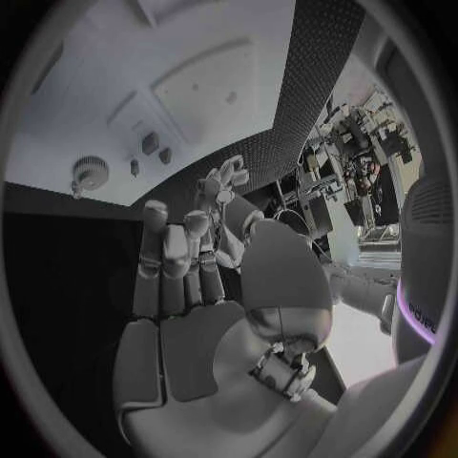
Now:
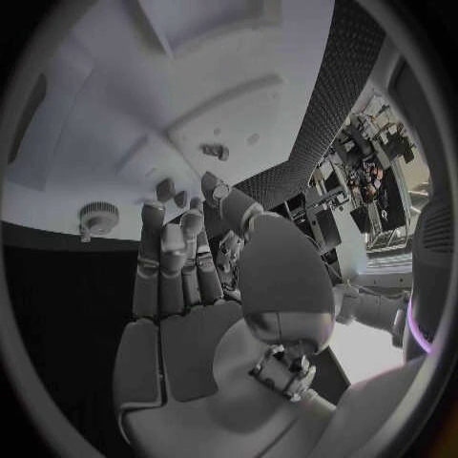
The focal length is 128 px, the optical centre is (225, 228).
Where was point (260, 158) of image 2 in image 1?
[241, 121]
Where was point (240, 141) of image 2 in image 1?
[219, 99]
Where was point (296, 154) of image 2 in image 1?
[280, 122]
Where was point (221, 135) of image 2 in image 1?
[200, 90]
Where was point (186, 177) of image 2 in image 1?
[170, 133]
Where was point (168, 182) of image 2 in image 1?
[153, 137]
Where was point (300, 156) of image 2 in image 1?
[285, 126]
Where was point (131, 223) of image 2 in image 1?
[119, 184]
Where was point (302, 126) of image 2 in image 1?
[282, 90]
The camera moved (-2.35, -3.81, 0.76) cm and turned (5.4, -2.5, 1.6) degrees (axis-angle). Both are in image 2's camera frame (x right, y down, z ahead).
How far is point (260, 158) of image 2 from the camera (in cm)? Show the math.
In image 1: (241, 121)
Lens distortion: too large to triangulate
Depth by eye: about 19.4 cm
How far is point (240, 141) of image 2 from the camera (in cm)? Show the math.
In image 1: (219, 99)
Lens distortion: too large to triangulate
Depth by eye: about 14.3 cm
